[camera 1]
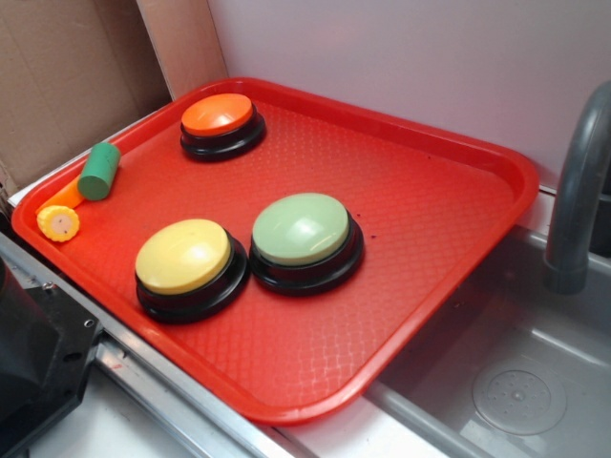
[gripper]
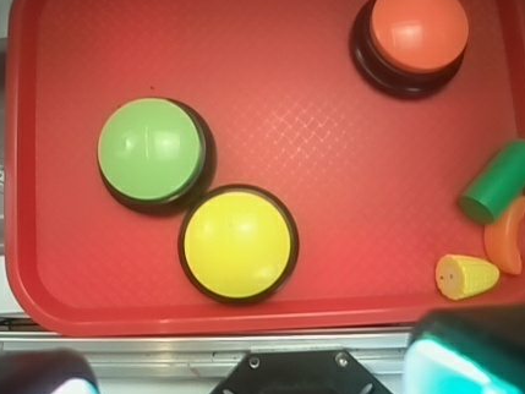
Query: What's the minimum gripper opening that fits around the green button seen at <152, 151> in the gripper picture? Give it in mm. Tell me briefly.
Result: 75 millimeters wide.
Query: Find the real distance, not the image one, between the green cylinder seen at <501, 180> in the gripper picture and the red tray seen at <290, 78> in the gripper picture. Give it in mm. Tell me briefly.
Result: 171 millimeters
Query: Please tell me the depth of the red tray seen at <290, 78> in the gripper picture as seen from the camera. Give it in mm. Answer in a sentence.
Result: The camera is 310 millimeters from the red tray seen at <290, 78> in the gripper picture.
